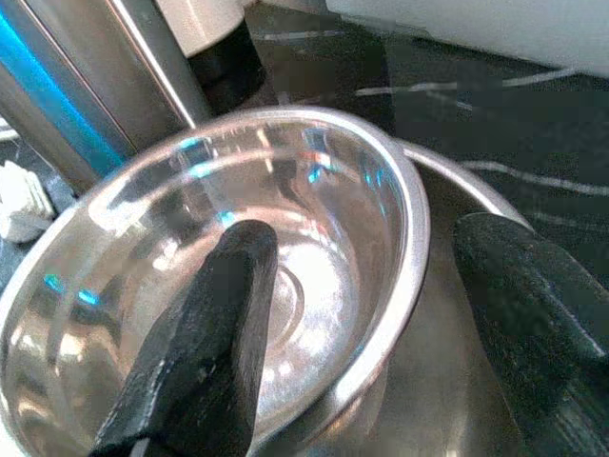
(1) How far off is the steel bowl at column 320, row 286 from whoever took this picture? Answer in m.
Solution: Roughly 0.147m
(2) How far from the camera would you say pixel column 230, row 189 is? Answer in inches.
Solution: Roughly 6.6in
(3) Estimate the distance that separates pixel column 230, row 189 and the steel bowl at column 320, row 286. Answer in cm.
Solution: Roughly 5.9cm
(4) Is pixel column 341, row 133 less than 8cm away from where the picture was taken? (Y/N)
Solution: N
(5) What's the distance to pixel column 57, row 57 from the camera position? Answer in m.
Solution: Roughly 0.189m
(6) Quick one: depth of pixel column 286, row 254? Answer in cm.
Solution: Roughly 15.7cm
